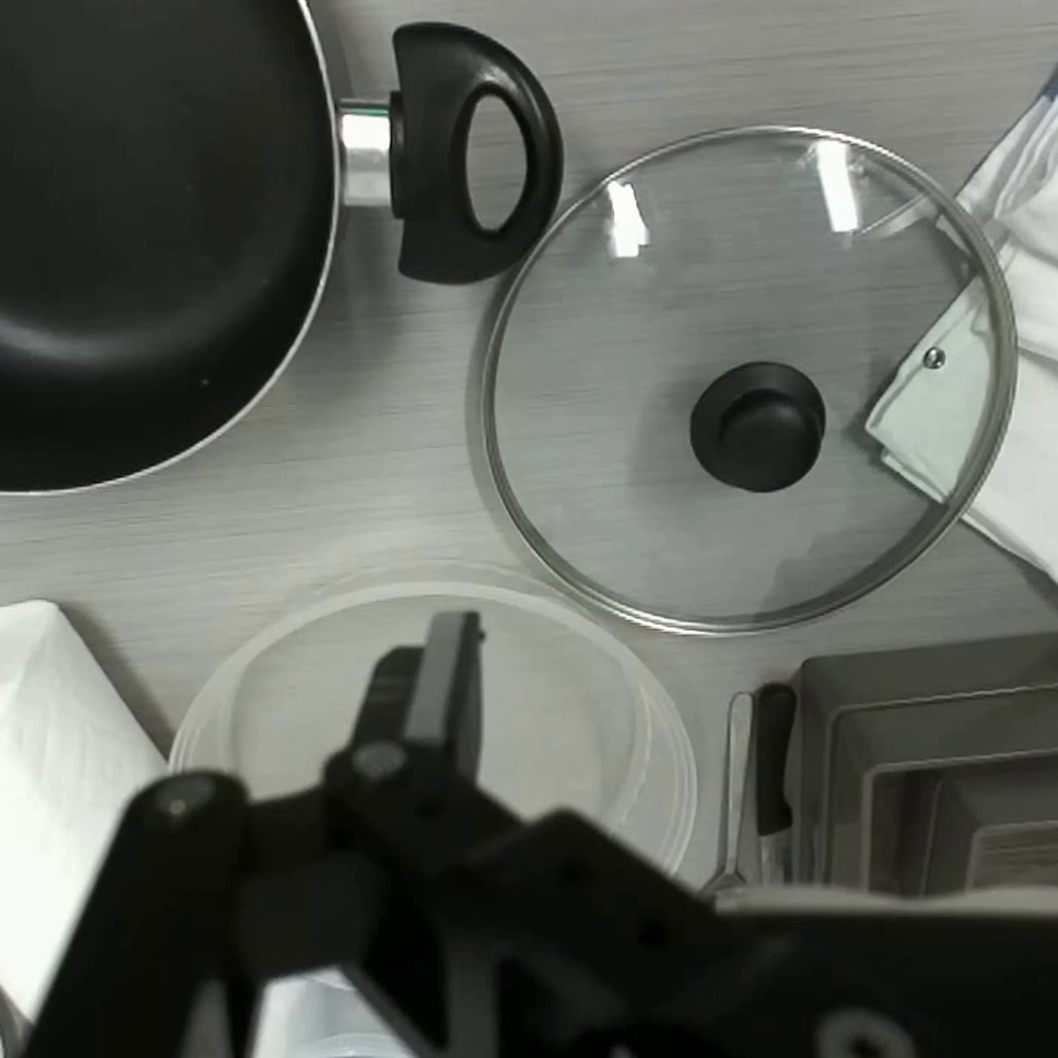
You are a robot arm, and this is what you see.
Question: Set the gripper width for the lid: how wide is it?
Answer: 24.9 cm

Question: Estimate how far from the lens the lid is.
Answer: 45.9 cm

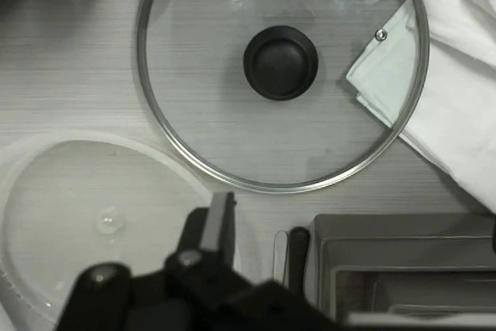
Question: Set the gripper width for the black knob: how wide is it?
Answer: 5.9 cm

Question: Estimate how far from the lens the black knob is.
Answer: 36.7 cm

